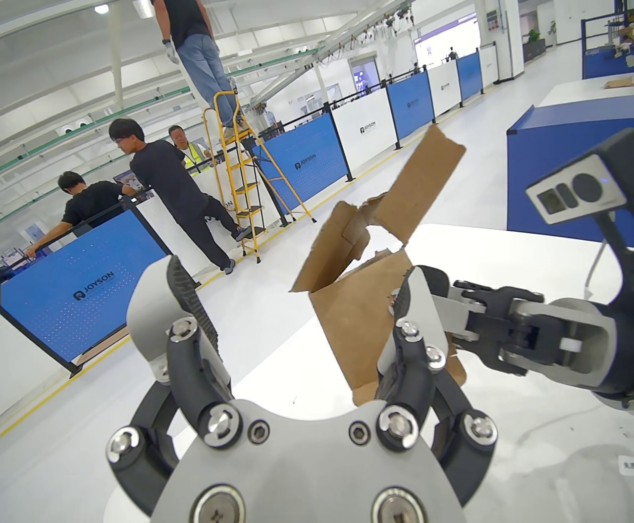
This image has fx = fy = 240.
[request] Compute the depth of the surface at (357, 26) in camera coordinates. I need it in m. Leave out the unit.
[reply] 4.48
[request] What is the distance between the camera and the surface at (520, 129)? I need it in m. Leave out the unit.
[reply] 0.71
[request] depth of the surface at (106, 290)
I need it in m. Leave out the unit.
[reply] 2.24
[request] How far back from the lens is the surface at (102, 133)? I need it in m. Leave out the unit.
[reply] 4.79
